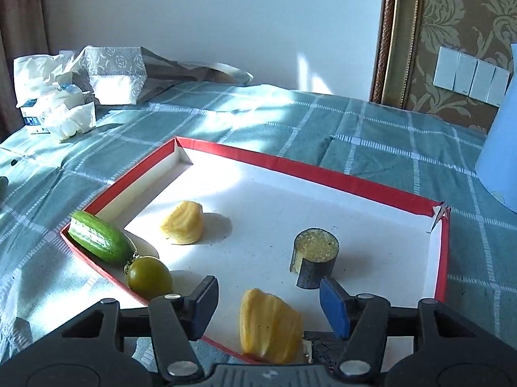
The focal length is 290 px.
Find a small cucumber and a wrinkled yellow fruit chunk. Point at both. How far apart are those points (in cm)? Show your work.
Small cucumber: pixel (90, 231), depth ≈ 22.6 cm
Wrinkled yellow fruit chunk: pixel (183, 226), depth ≈ 24.3 cm
Offset in the image plane ≈ 8.6 cm
Depth offset = 24.3 − 22.6 = 1.7 cm
Distance = √(offset in the image plane² + depth offset²) = √(8.6² + 1.7²) = 8.8 cm
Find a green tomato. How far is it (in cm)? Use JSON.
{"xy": [148, 277], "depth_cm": 19.8}
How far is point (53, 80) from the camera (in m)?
0.446
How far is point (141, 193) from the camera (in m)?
0.312
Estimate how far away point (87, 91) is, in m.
0.509
